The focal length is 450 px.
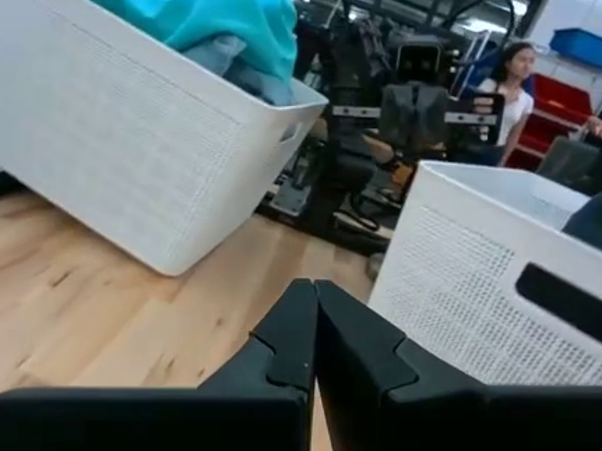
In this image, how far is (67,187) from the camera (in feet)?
1.578

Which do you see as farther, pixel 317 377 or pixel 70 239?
pixel 70 239

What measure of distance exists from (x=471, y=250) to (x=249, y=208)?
35.6cm

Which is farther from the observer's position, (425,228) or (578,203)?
(578,203)

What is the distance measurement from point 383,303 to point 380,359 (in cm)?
34.9

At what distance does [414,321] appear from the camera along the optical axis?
0.390 m

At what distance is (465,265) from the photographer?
14.14 inches

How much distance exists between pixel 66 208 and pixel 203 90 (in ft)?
0.743

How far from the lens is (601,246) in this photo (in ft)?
1.074

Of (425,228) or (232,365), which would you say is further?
(425,228)

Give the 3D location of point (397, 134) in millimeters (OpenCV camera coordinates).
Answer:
(102, -97, 494)

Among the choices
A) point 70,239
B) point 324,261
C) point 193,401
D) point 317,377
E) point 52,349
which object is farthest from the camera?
point 324,261

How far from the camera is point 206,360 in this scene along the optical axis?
0.421 metres

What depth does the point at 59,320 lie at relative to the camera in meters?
0.390

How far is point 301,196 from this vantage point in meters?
0.796

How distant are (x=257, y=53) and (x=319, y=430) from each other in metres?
0.373

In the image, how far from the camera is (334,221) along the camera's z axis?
787 millimetres

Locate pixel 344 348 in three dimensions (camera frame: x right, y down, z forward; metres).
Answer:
(0.007, 0.020, 0.075)

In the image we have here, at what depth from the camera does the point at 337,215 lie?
0.800 metres

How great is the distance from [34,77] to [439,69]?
44.5 cm

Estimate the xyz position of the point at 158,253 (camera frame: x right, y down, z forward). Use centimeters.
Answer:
(-15.3, 3.0, 47.4)

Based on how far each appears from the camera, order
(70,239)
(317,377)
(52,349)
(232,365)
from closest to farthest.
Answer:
(232,365), (317,377), (52,349), (70,239)

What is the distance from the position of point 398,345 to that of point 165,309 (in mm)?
430
